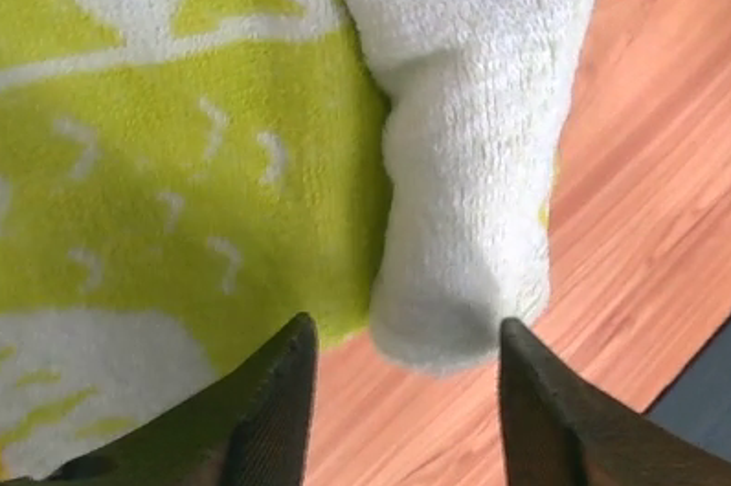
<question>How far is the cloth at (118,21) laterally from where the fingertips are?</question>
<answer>49mm left</answer>
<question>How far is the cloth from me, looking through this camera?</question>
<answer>~121mm</answer>
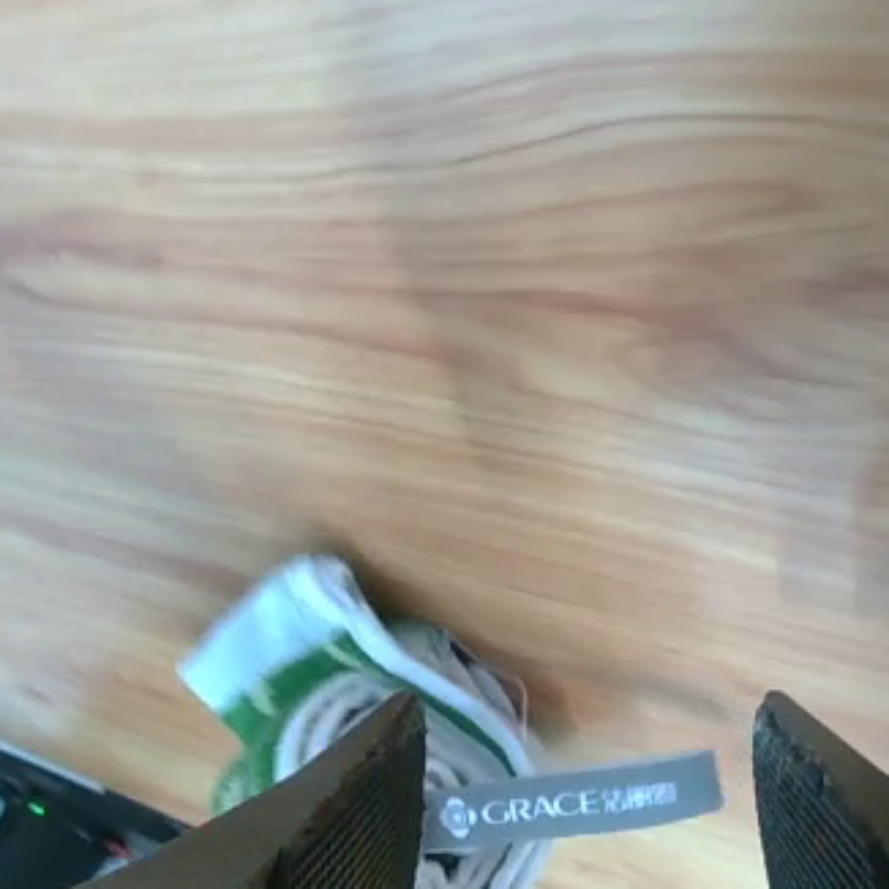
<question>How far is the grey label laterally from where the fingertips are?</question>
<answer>7mm right</answer>
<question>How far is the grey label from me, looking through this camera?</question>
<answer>~181mm</answer>
